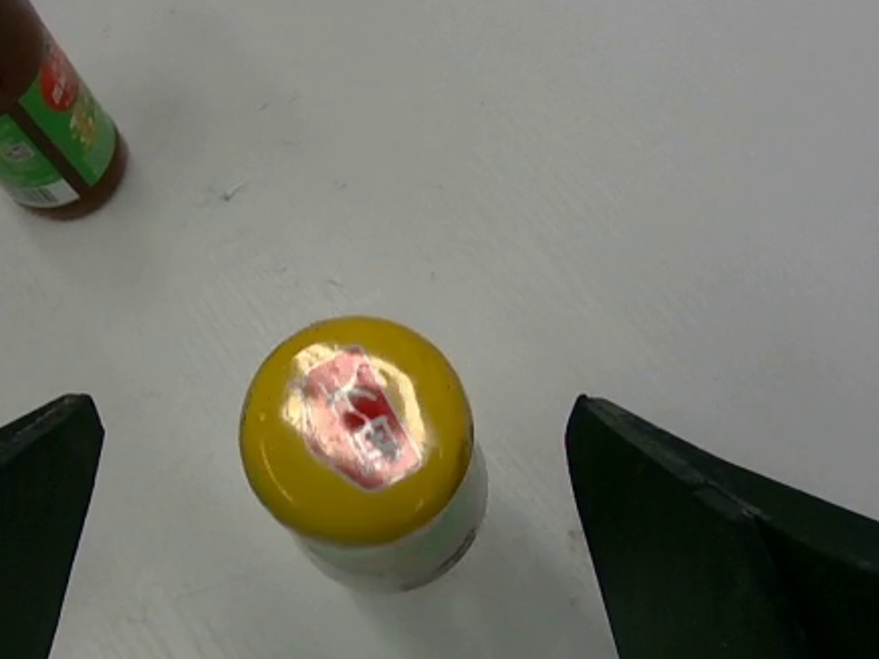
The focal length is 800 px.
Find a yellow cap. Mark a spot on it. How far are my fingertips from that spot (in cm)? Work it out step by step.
Where the fingertips would meet: at (327, 412), depth ≈ 14.9 cm
Yellow cap: at (355, 420), depth ≈ 12.3 cm
Forward = object depth - fingertip depth = 12.3 - 14.9 = -2.6 cm
Right of the fingertips ≈ 0.4 cm
Down from the fingertips ≈ -0.2 cm
Distance = √(forward² + right² + down²) = √((-2.6)² + 0.4² + (-0.2)²) = 2.6 cm
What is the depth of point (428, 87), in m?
0.337
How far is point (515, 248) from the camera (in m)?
0.312
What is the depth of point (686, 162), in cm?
31.6
